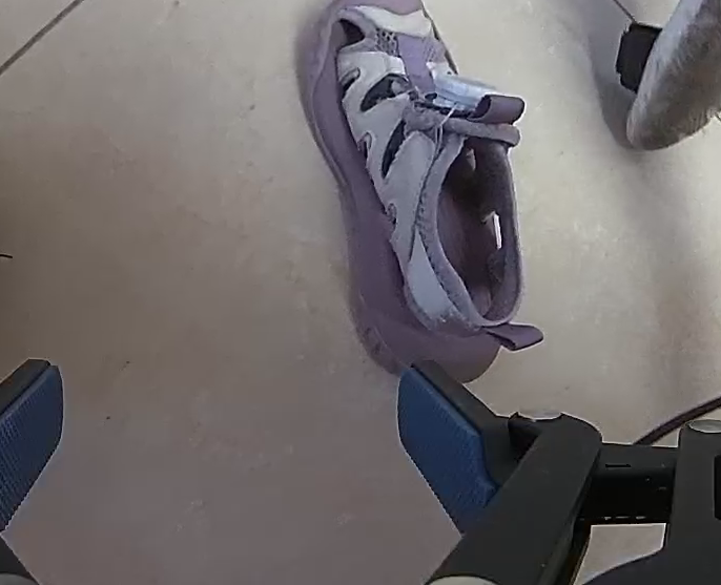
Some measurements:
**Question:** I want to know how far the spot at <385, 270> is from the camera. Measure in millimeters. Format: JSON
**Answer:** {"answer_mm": 347}

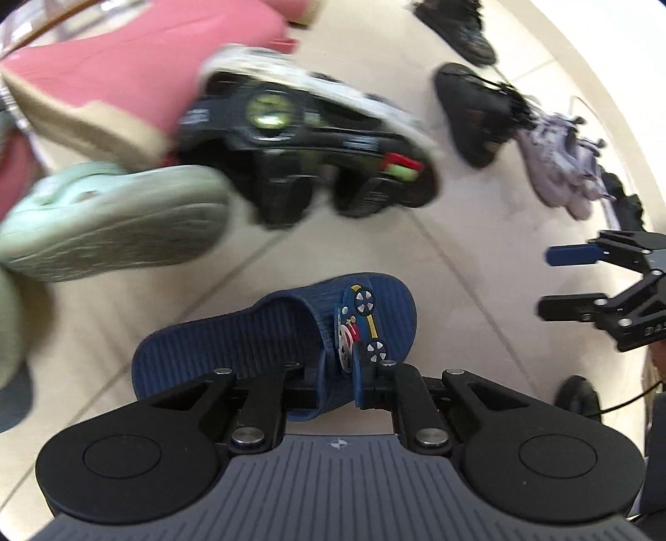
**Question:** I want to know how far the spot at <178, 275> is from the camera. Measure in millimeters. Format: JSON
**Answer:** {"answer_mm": 197}

